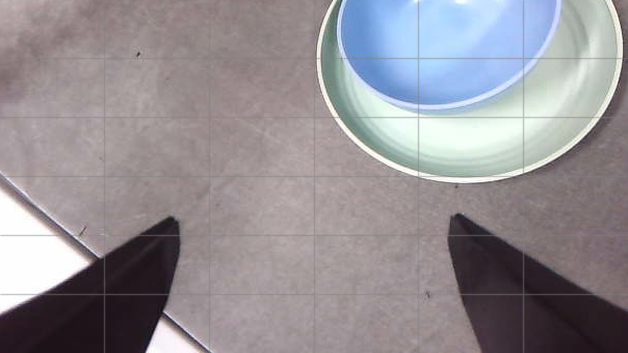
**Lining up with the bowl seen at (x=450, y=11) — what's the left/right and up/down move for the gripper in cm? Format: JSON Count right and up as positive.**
{"right_cm": 10.2, "up_cm": 1.9}

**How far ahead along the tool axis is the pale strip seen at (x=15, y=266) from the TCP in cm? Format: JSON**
{"answer_cm": 20.2}

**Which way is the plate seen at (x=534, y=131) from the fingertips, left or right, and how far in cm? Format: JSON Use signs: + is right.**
{"right_cm": 14.5}

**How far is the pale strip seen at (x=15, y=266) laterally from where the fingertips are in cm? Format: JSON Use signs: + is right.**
{"right_cm": -23.7}

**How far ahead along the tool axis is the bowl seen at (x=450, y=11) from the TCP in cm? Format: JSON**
{"answer_cm": 25.2}

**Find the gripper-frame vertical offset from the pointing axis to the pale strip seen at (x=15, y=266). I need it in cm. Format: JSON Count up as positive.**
{"up_cm": -17.2}

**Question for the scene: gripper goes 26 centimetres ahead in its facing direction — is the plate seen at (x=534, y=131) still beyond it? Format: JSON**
{"answer": false}

